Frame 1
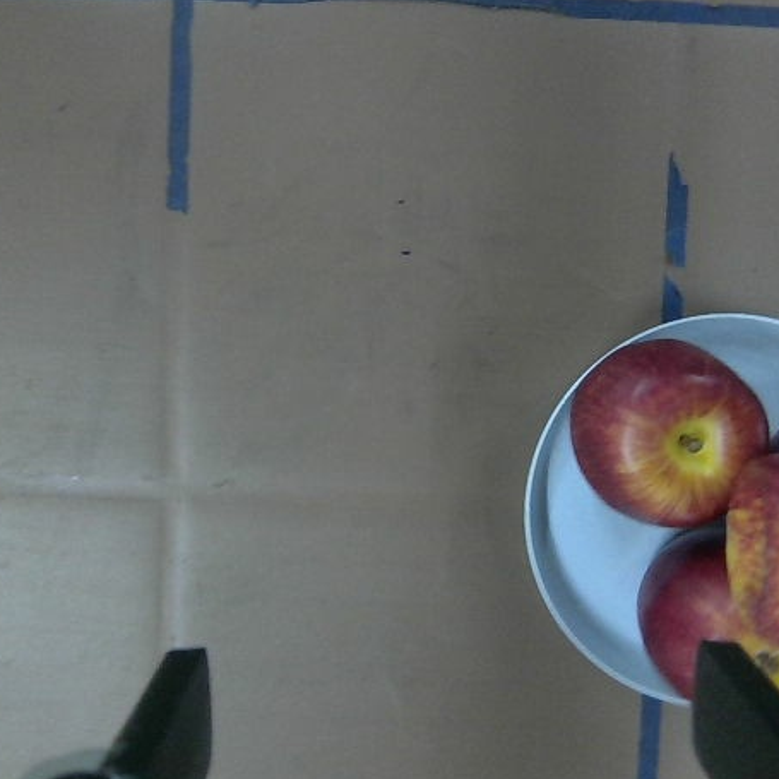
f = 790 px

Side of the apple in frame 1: right.
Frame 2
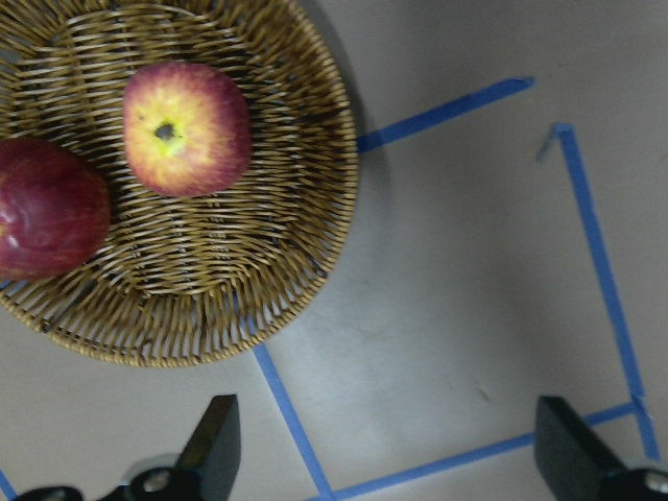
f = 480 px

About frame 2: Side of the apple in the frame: left.
